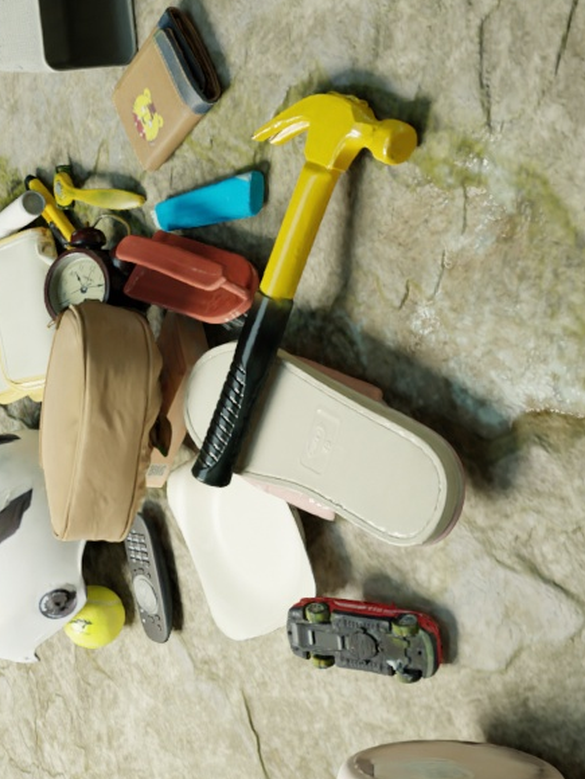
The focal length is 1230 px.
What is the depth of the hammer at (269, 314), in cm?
89.2
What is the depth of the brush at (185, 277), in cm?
99.3
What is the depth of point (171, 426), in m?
1.071
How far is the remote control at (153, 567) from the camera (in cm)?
120.7
